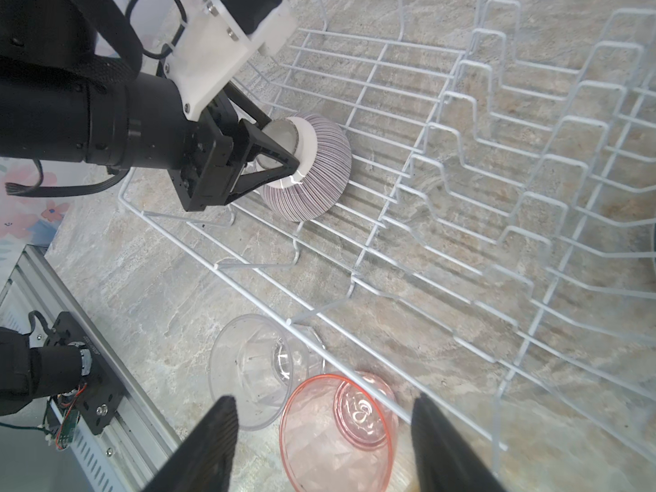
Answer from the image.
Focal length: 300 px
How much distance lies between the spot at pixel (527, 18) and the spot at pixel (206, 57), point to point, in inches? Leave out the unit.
12.3
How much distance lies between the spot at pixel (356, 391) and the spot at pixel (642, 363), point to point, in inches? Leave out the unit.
8.7
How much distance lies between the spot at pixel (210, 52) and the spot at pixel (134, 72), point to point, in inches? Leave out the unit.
1.8
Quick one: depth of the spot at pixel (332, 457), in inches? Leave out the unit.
11.6
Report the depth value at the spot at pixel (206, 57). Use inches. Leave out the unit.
7.6
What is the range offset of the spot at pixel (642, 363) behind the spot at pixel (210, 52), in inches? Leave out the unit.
1.4
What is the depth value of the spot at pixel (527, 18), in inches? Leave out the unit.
11.9
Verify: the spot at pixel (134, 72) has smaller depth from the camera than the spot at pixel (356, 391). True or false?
true
